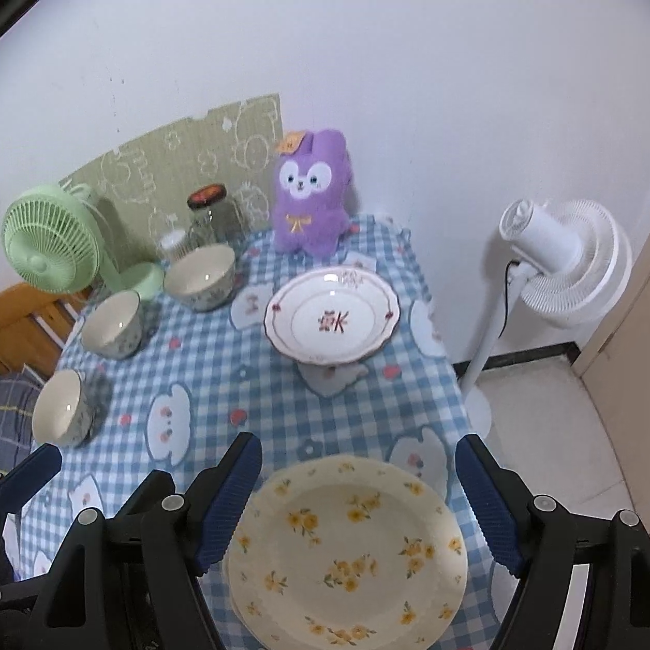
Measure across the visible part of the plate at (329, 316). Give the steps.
Physical size ≈ 17.6 cm
Edge pixels: (265, 326), (398, 305)
Size in the image = √((398 − 265)² + (326 − 305)²) = 135 px
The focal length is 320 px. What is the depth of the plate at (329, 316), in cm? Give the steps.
Depth = focal length × physical size ÷ size in the image = 320 × 17.6 ÷ 135 = 41.7 cm
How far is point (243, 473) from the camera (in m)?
0.096
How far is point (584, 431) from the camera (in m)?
1.022
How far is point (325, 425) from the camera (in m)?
0.349
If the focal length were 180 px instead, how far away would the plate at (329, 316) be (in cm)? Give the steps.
Depth = focal length × physical size ÷ size in the image = 180 × 17.6 ÷ 135 = 23.5 cm
